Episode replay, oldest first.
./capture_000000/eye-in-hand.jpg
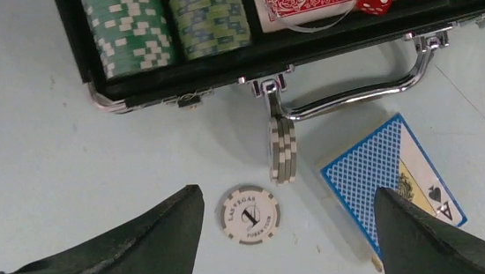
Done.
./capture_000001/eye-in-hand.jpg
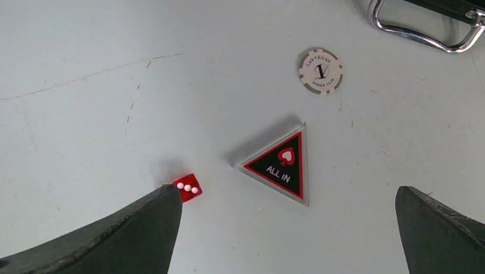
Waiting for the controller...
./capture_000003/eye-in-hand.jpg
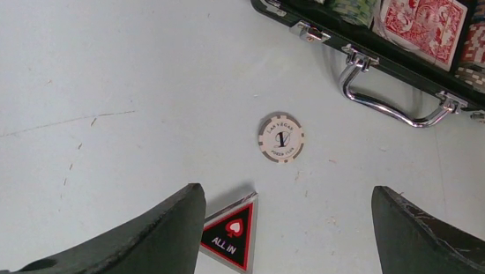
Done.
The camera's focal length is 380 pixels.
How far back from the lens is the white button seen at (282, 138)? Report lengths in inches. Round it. Its depth is about 13 in.
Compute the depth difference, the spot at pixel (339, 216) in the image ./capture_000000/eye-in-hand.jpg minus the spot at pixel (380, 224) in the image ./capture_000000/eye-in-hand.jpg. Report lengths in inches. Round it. 5 in farther.
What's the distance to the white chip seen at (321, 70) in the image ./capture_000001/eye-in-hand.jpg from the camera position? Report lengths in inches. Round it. It's roughly 13 in from the lens.
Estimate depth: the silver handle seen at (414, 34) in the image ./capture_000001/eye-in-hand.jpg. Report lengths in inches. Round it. Somewhere near 13 in.
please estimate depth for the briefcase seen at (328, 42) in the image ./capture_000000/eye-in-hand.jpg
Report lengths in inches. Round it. Looks like 8 in.
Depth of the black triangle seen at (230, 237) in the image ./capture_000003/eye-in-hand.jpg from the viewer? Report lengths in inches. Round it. 12 in or so.
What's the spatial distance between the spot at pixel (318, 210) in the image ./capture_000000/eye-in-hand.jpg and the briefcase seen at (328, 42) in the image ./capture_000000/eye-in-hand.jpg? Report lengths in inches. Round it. I'd say 4 in.
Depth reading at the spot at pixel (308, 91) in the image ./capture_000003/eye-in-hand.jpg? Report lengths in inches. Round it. It's roughly 13 in from the lens.
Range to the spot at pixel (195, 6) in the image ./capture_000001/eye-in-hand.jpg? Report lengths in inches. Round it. About 13 in.
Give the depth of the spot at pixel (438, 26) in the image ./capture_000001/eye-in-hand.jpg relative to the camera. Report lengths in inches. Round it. Approximately 14 in.
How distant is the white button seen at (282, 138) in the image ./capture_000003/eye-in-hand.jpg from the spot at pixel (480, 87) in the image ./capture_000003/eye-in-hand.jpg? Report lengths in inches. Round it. Approximately 7 in.
